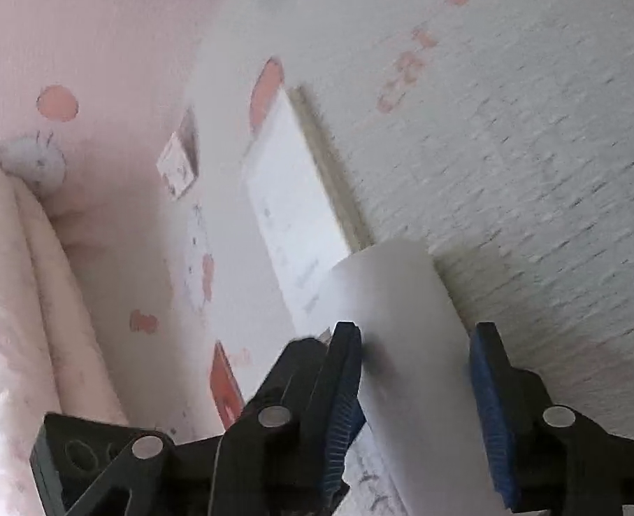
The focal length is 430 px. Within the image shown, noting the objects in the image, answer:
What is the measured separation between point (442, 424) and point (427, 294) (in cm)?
4.3

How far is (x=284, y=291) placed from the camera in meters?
0.250

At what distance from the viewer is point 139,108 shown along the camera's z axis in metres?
0.492

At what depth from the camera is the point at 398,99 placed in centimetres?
16.6

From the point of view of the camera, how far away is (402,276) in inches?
5.46

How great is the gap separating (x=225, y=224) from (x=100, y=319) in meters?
0.468

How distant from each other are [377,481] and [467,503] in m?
0.101

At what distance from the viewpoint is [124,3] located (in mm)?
359

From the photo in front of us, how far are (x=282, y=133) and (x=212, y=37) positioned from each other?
8.40 inches

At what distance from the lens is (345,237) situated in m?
0.191

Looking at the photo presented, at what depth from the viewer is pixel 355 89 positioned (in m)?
0.191

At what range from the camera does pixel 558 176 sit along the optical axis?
10.8 cm

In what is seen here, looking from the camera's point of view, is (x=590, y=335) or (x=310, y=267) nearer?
(x=590, y=335)

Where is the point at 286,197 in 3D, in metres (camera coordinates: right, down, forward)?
(-0.017, -0.033, 0.237)

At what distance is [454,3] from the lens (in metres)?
0.134

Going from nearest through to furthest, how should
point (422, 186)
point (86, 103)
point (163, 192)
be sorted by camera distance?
point (422, 186) → point (86, 103) → point (163, 192)

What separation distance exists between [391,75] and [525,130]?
0.073 m

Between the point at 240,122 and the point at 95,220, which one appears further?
the point at 95,220

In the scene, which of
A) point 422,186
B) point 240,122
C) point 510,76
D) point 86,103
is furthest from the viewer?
point 86,103

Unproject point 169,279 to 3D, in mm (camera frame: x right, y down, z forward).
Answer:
(-214, 32, 594)

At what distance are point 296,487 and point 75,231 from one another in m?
0.747

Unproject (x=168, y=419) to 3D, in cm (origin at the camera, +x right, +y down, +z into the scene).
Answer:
(-25.8, 26.5, 65.2)

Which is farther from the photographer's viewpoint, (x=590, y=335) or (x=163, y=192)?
(x=163, y=192)
